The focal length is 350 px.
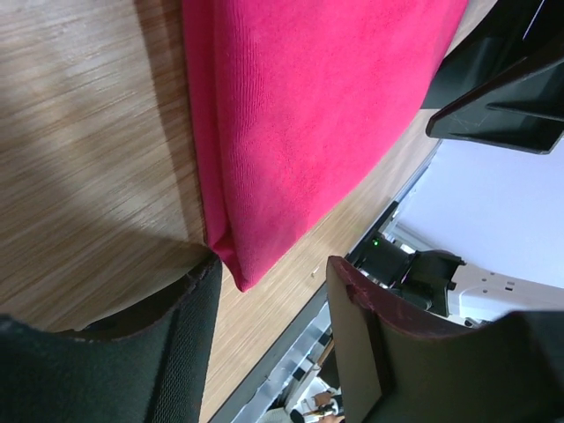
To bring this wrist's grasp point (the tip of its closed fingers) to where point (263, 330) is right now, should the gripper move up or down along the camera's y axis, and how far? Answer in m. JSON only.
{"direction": "down", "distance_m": 0.092}

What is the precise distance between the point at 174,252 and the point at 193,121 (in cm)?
5.1

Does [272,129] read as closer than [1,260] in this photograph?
No

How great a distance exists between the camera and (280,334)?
0.41 metres

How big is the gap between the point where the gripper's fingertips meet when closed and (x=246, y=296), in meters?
0.08

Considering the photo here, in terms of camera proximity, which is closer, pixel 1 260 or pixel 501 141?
pixel 1 260

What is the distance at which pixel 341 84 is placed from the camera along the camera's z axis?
4.76 inches

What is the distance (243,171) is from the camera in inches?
3.92

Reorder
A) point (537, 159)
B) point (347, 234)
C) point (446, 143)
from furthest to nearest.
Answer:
point (446, 143) → point (537, 159) → point (347, 234)

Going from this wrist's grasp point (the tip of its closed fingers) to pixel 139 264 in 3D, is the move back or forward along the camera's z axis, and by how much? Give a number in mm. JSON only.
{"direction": "back", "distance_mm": 42}

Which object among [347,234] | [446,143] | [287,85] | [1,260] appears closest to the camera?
[1,260]

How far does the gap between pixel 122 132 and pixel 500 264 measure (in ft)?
2.99

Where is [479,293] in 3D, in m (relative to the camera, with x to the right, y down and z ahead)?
(0.255, 0.103, 0.443)

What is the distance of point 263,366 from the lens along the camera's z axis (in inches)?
16.80

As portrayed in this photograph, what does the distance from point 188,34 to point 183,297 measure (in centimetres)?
6.3

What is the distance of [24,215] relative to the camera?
0.07 meters

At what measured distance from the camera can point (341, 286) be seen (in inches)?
4.11

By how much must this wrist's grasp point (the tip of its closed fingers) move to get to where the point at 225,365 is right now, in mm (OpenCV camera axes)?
(-43, 103, 126)

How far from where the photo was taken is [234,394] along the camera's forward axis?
0.38m

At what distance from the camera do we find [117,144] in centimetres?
7.6

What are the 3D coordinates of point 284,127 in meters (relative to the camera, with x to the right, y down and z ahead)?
(0.000, -0.026, 0.104)

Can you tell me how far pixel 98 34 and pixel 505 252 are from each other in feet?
2.93

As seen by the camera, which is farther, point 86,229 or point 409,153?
point 409,153

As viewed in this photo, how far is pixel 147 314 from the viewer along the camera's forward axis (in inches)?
3.11

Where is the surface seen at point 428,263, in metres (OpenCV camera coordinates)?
(0.214, 0.073, 0.506)

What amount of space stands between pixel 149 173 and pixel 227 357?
0.704ft

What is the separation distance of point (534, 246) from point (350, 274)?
788 millimetres
